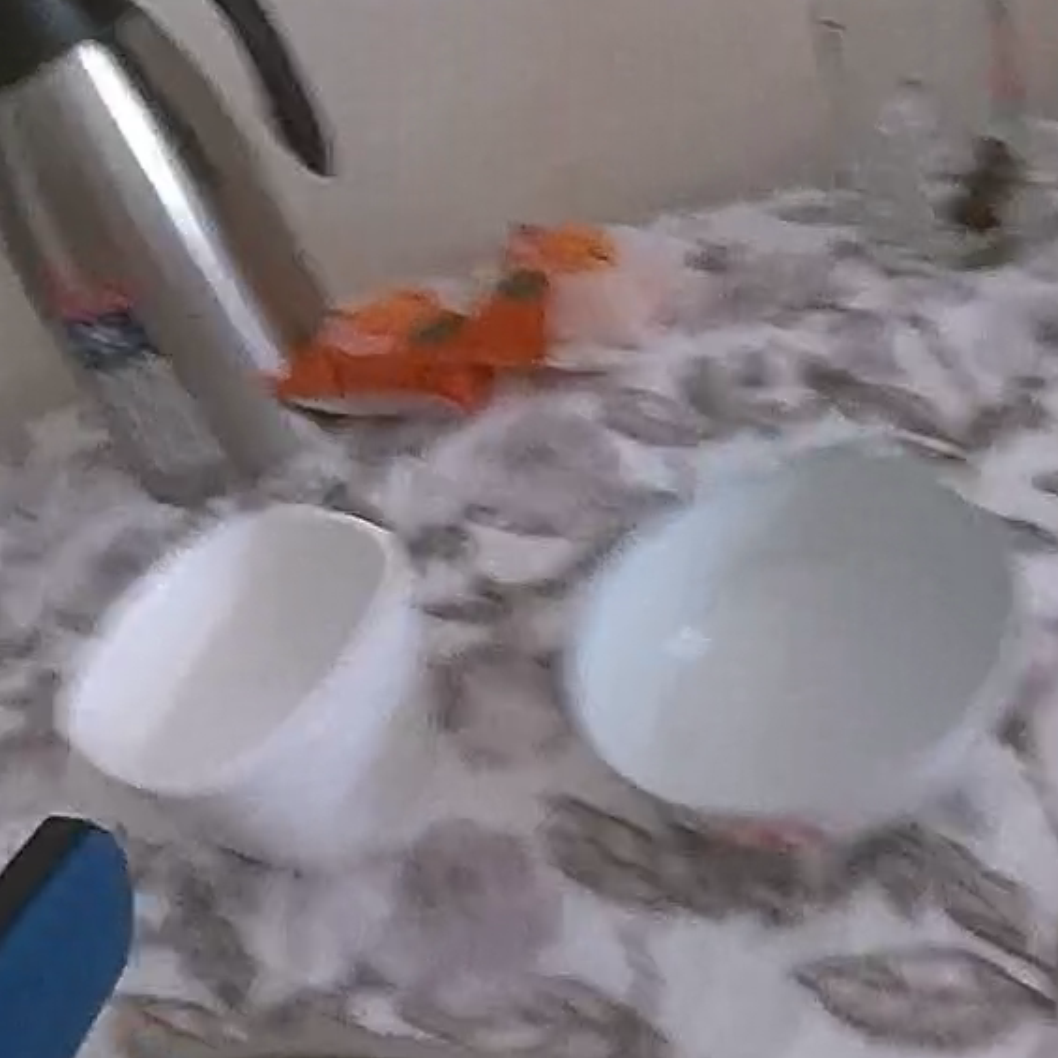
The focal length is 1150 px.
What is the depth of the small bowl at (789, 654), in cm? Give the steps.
True size: about 10.5 cm
Edge pixels: (749, 817), (839, 448)
Apparent size = sqrt((839 - 749)^2 + (817 - 448)^2) = 380 px
Distance = focal length * true size / apparent size = 1150 * 10.5 / 380 = 31.8 cm
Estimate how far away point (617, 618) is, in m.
0.307
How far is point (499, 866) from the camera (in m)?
0.311
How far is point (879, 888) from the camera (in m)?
0.270
